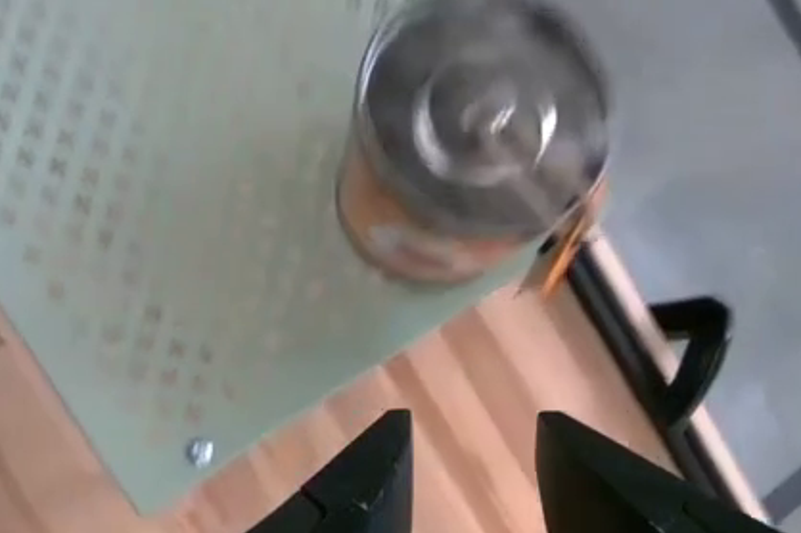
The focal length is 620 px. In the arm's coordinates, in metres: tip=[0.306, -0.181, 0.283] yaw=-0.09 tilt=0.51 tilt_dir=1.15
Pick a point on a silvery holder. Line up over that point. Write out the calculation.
Silvery holder: pixel (470, 137)
Going straight down, the gripper lands at: (388, 416)
Gap right in the picture: about 0.011 m
Gap up in the picture: about 0.079 m
Picture right, in the arm's axes = (cos(yaw), sin(yaw)) = (cos(-0.09), sin(-0.09)) = (0.996, -0.090)
Picture up, in the arm's axes = (-sin(yaw), cos(yaw)) = (0.090, 0.996)
Move = gap right * picture right + gap up * picture up = 0.011 * (0.996, -0.090) + 0.079 * (0.090, 0.996) = (0.018, 0.078) m
New position = tip + move = (0.306, -0.181) + (0.018, 0.078) = (0.324, -0.103) m
Length of the move = sqrt(0.018^2 + 0.078^2) = 0.080 m
Lined up before moving (within 0.02 m)? 0.080 >= 0.02, so no
